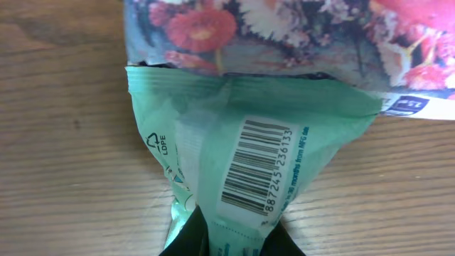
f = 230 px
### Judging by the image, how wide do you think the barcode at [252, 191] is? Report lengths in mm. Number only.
16

